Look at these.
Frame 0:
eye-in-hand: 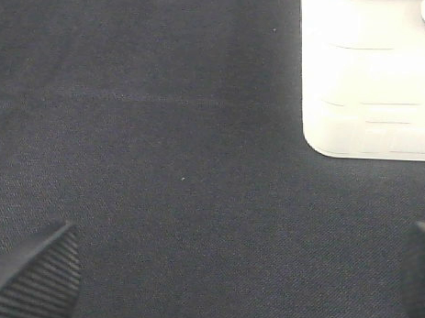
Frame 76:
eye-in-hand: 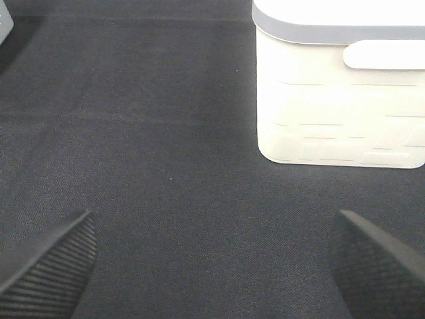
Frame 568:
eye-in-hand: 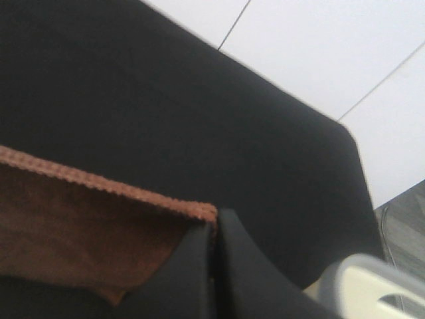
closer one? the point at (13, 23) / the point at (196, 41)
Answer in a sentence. Looking at the point at (13, 23) and the point at (196, 41), the camera sits closer to the point at (13, 23).
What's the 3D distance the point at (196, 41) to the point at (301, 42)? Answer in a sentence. A string stretched from the point at (196, 41) to the point at (301, 42) would measure 24.2 cm.
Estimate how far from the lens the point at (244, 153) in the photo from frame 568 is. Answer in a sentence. The depth of the point at (244, 153) in the photo from frame 568 is 53.6 cm.
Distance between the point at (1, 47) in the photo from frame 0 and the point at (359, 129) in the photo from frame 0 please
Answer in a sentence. The straight-line distance between the point at (1, 47) in the photo from frame 0 and the point at (359, 129) in the photo from frame 0 is 42.8 cm.
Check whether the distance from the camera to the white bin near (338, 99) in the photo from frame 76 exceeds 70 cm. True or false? False.
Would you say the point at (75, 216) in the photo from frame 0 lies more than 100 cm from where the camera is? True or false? False.
